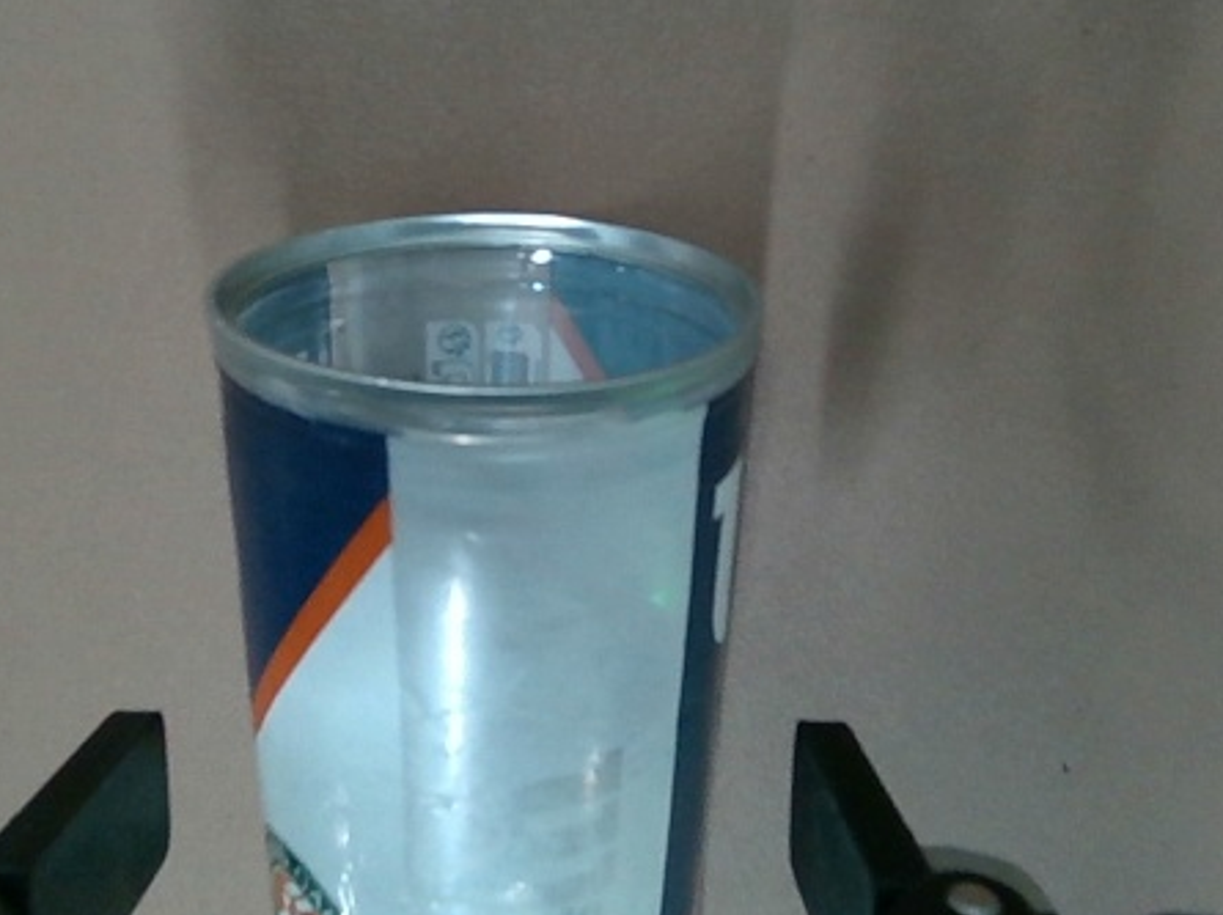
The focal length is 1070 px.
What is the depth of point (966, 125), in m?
0.16
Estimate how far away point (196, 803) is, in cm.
23.7
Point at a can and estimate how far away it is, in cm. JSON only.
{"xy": [487, 408], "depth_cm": 11.1}
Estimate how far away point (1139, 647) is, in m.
0.20
